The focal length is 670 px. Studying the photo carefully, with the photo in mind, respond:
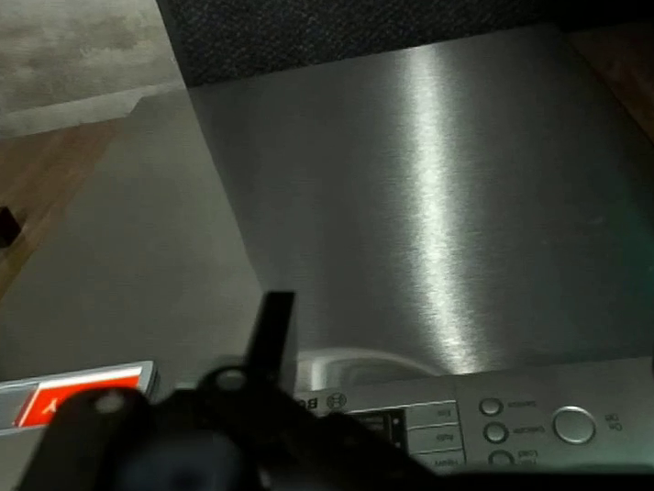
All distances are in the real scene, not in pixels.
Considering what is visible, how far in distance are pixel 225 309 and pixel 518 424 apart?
24.7cm

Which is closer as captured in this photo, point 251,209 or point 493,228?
point 493,228

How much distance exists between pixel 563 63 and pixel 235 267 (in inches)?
18.70

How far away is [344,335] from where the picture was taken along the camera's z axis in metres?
0.468

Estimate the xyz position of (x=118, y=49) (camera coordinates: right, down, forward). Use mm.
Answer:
(-318, -301, 1042)

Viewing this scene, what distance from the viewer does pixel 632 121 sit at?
633mm

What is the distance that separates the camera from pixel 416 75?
32.93 inches

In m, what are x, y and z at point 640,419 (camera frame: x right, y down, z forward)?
(0.166, 0.092, 0.350)

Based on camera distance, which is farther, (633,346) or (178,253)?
(178,253)

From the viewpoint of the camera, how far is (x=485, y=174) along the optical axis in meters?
0.607

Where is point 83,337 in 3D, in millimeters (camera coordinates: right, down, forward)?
(-189, 71, 530)

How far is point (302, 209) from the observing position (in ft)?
2.051

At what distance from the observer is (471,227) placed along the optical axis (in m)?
0.543

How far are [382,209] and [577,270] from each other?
0.184 metres

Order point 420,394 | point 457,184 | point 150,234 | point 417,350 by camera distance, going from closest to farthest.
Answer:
1. point 420,394
2. point 417,350
3. point 457,184
4. point 150,234

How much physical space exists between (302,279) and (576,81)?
0.414 meters

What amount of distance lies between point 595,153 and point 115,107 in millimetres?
783

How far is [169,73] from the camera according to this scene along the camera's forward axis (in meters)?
1.060

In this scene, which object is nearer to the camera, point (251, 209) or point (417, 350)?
point (417, 350)

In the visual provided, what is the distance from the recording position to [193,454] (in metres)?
0.113

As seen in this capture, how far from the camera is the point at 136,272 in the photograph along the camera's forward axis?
593mm

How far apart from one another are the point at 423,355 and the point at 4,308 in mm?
371

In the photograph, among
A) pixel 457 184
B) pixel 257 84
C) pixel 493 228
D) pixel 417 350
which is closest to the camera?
pixel 417 350
